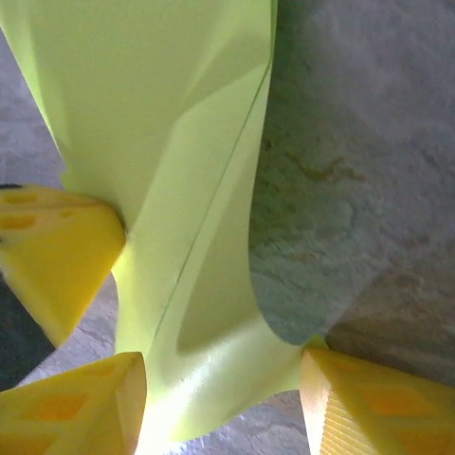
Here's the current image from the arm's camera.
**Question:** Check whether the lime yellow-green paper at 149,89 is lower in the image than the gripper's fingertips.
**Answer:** No.

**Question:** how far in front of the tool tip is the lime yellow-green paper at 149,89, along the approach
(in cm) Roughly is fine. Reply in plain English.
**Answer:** To be level with the lime yellow-green paper at 149,89, the gripper must still advance 3 centimeters.

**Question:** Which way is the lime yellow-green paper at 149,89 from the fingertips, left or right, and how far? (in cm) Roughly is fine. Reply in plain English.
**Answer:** Compared with the fingertips, the lime yellow-green paper at 149,89 sits off to the side by 2 centimeters to the left.

